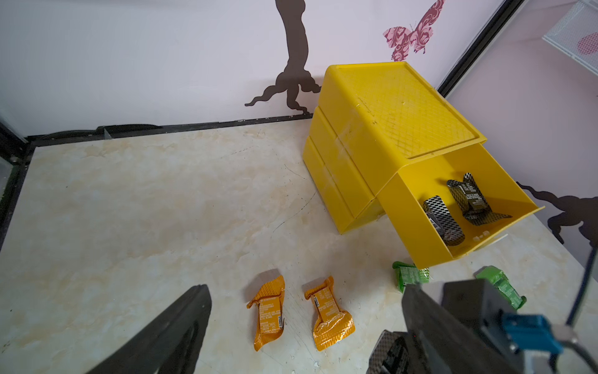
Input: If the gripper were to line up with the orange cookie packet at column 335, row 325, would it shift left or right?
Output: right
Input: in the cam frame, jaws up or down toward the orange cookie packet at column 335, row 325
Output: down
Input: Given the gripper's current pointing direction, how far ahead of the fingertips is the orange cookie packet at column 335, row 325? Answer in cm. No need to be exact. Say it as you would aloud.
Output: fourteen centimetres
